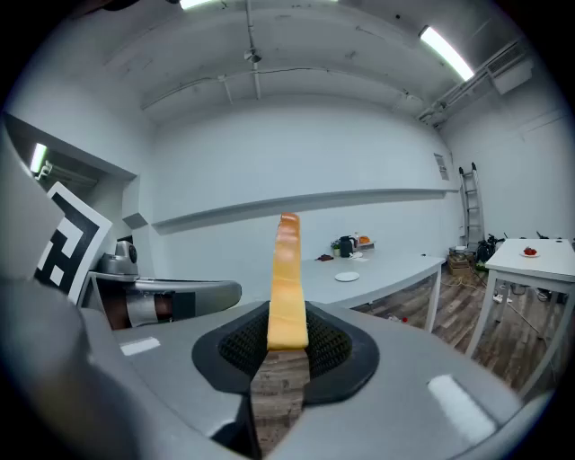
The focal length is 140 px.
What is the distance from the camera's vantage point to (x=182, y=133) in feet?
4.412

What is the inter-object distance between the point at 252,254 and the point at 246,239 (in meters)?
0.178

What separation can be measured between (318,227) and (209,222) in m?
1.248

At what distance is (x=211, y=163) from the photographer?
1354mm

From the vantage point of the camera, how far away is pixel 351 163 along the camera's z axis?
56.77 inches

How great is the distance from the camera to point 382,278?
0.645 meters

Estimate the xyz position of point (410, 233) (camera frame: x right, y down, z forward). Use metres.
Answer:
(1.794, 0.035, 1.596)

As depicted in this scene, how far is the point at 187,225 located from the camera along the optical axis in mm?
1414

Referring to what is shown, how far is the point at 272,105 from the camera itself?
143.2cm

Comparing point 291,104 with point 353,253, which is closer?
point 353,253

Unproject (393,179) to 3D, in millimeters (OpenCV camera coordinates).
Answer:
(1391, -682, 1469)

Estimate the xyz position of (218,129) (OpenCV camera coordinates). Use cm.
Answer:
(-87.2, -127.7, 137.6)

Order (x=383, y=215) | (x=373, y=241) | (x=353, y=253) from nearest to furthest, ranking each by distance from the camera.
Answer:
(x=353, y=253) < (x=373, y=241) < (x=383, y=215)

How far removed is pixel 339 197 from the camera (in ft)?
5.087

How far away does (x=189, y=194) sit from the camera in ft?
4.341

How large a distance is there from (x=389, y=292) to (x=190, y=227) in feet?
6.240

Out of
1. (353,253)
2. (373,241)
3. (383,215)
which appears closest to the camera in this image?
(353,253)

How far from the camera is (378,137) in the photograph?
1499 millimetres

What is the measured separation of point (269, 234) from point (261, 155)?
880mm

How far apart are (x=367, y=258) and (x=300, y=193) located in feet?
2.954

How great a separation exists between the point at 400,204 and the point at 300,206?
148.3 cm

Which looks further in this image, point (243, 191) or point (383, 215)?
point (383, 215)

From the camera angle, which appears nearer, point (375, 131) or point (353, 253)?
point (353, 253)
